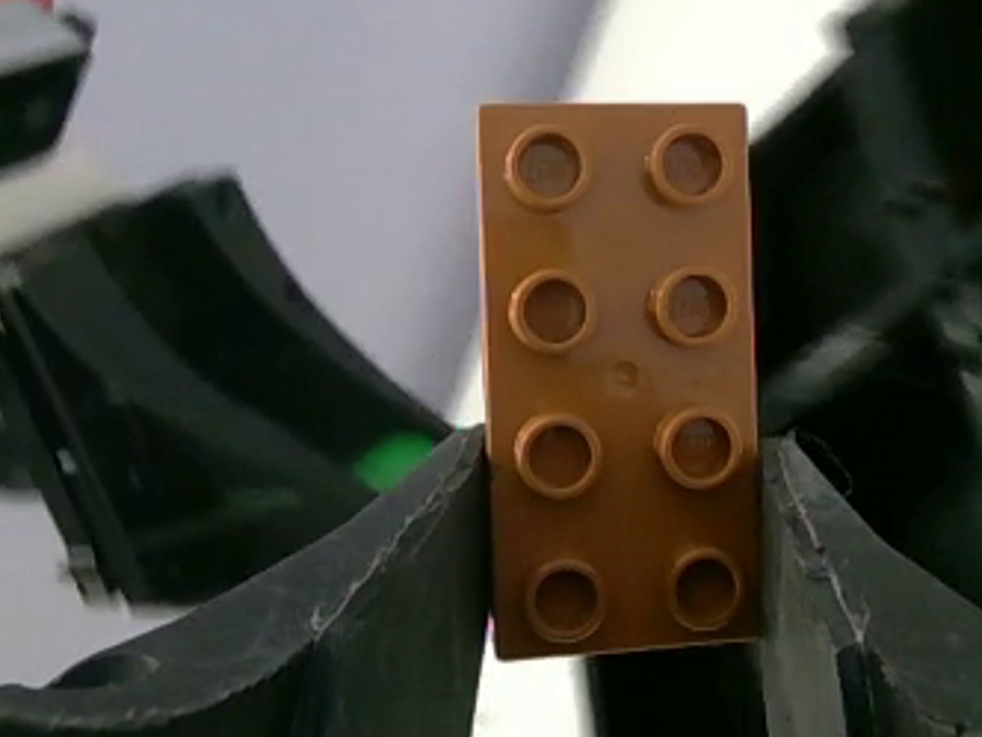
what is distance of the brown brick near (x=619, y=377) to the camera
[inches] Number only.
5.2
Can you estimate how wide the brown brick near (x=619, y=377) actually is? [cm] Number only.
3.1
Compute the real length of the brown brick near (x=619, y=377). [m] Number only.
0.063
